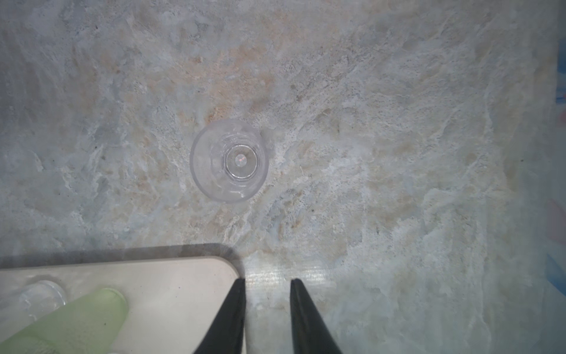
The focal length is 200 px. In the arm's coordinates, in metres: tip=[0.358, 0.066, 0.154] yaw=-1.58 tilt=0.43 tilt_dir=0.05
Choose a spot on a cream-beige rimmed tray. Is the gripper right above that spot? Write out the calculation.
Cream-beige rimmed tray: pixel (175, 291)
Going straight down, the gripper lands at: (269, 217)
Gap right in the image ≈ -0.114 m
Gap up in the image ≈ -0.086 m
Image right, in the arm's axes = (cos(yaw), sin(yaw)) = (cos(-1.58), sin(-1.58)) = (-0.009, -1.000)
Image up, in the arm's axes = (-sin(yaw), cos(yaw)) = (1.000, -0.009)
Move = gap right × image right + gap up × image up = -0.114 × (-0.009, -1.000) + (-0.086) × (1.000, -0.009) = (-0.085, 0.115) m
New position = tip + move = (0.358, 0.066) + (-0.085, 0.115) = (0.273, 0.181) m
Distance to move = √((-0.085)² + 0.115²) = 0.143 m
Lined up (within 0.02 m)? 0.143 ≥ 0.02, so no
